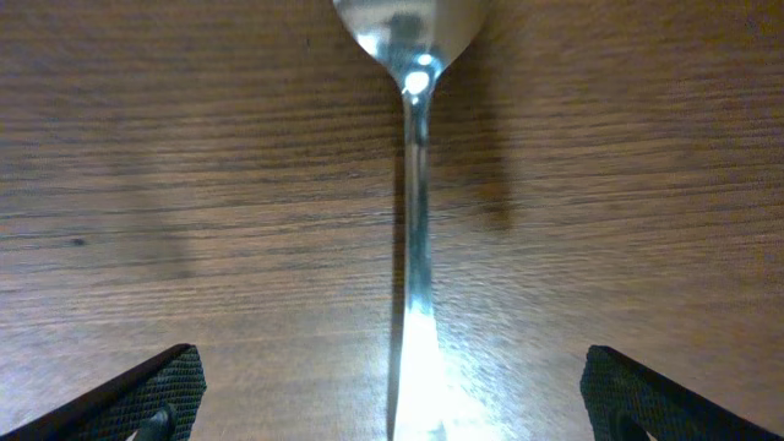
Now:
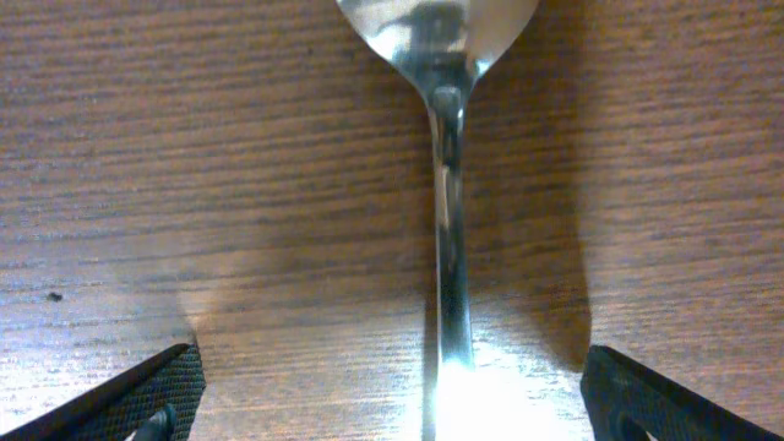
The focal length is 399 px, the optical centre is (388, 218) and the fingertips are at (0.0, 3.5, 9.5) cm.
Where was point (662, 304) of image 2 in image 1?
[575, 254]
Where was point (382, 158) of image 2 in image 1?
[364, 132]
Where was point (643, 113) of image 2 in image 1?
[563, 105]
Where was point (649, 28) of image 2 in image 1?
[568, 41]
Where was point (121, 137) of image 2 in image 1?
[144, 106]
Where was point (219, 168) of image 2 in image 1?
[230, 135]
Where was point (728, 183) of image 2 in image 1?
[623, 161]
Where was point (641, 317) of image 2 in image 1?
[560, 264]
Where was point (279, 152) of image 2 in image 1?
[280, 124]
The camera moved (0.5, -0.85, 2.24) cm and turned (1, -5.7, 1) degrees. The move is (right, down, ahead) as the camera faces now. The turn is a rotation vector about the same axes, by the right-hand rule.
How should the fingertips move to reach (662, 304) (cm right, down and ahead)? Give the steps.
In image 1: (575, 254)
Lens distortion: small
With the camera's turn undone = (575, 254) rotated by (-1, 5.7, -1) degrees = (627, 259)
Shift in y = 259 − 304 = -45 px
Pixels from centre = 259 − 218 = 41 px
Depth = (focal length × move down − pixels from centre × move ahead) / shift = (399 × (-0.85) − 41 × 2.24) / (-45) = (-339.15 − 91.84) / (-45) = -430.99 / (-45) = 9.6 cm
Right of the camera = (x − centre x) × depth / focal length = (662 − 388) × 9.6 / 399 = 6.6 cm
Down from the camera = (y − centre y) × depth / focal length = (304 − 218) × 9.6 / 399 = 2.1 cm
Offset = (right, down, depth) − fingertips = (6.6, 2.1, 9.6) − (0.0, 3.5, 9.5) = (6.6, -1.4, 0.1) cm
Would closing now pinch that exact spot? no
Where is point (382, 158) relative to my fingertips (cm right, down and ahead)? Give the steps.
In image 1: (364, 132)
Lens distortion: small
With the camera's turn undone = (364, 132) rotated by (-1, 5.7, -1) degrees = (402, 139)
Shift in x = 402 − 382 = 20 px
Pixels from centre = 402 − 388 = 14 px
Depth = (focal length × move right − pixels from centre × move ahead) / shift = (399 × 0.5 − 14 × 2.24) / 20 = (199.5 − 31.36) / 20 = 168.14 / 20 = 8.4 cm
Right of the camera = (x − centre x) × depth / focal length = (382 − 388) × 8.4 / 399 = -0.1 cm
Down from the camera = (y − centre y) × depth / focal length = (158 − 218) × 8.4 / 399 = -1.3 cm
Offset = (right, down, depth) − fingertips = (-0.1, -1.3, 8.4) − (0.0, 3.5, 9.5) = (-0.1, -4.8, -1.1) cm
Would closing now pinch that exact spot? no
